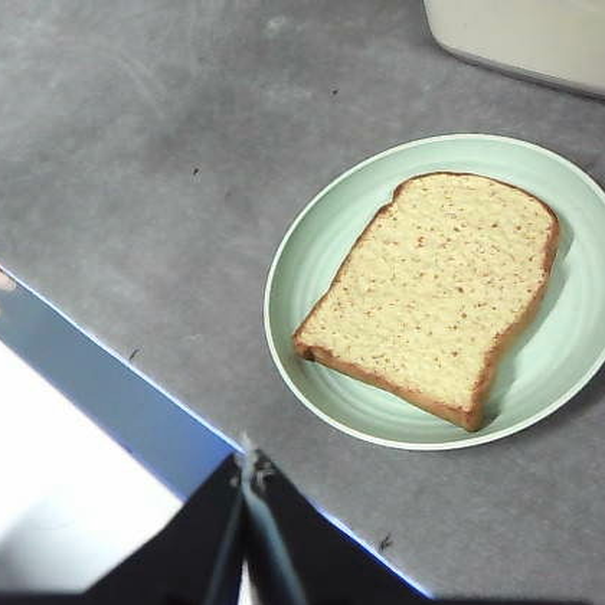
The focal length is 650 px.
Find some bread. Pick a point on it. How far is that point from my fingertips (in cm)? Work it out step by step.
Where the fingertips would meet: pixel (247, 468), depth ≈ 13.4 cm
Bread: pixel (440, 284), depth ≈ 36.5 cm
Forward = object depth - fingertip depth = 36.5 - 13.4 = 23.1 cm
Right of the fingertips ≈ 10.8 cm
Down from the fingertips ≈ -5.9 cm
Straight-line distance = sqrt(forward^2 + right^2 + down^2) = sqrt(23.1^2 + 10.8^2 + (-5.9)^2) = 26.2 cm
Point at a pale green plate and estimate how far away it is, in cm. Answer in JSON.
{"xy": [561, 352], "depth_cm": 34.5}
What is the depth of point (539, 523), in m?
0.318
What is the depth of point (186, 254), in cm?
48.0
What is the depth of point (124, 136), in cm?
56.3
